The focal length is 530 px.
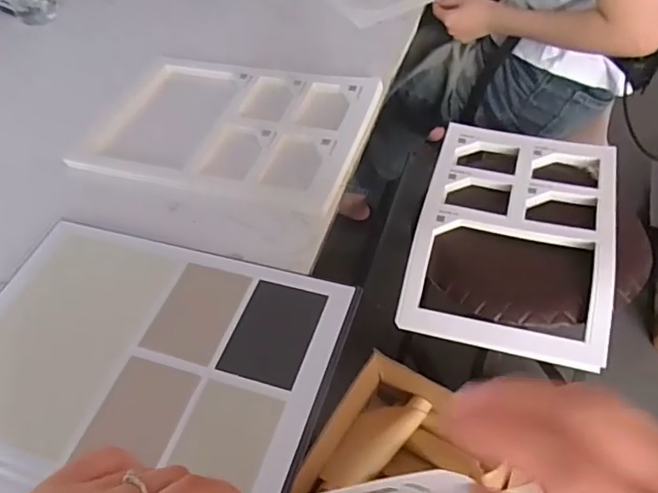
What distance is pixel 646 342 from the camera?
1273 mm

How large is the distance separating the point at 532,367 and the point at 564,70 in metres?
0.487

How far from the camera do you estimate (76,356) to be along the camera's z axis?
1.771 feet

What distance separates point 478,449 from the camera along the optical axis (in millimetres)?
185

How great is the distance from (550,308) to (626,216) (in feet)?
0.615

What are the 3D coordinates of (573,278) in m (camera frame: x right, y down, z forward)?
(0.324, 0.043, 0.703)

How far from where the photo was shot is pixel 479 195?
0.810m

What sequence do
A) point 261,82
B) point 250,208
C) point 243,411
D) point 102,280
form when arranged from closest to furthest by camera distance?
point 243,411, point 102,280, point 250,208, point 261,82

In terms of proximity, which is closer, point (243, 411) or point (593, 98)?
point (243, 411)

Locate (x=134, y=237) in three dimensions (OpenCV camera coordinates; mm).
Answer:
(-218, -10, 594)

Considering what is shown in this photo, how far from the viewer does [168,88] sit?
793 mm

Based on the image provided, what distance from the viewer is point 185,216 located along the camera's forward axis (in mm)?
659

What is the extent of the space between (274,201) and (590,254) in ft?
1.401

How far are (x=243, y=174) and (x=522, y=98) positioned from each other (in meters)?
0.536

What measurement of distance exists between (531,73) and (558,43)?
7.1 centimetres

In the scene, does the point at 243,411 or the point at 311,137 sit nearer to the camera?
the point at 243,411

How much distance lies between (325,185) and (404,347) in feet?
2.163

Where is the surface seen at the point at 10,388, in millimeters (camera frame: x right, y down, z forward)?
(-319, 142, 533)

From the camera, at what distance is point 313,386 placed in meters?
0.490

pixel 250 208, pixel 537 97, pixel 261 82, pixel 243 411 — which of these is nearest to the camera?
pixel 243 411

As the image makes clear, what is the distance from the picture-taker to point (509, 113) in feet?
3.098

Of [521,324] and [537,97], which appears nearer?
[521,324]

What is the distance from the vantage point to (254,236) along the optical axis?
2.138 feet
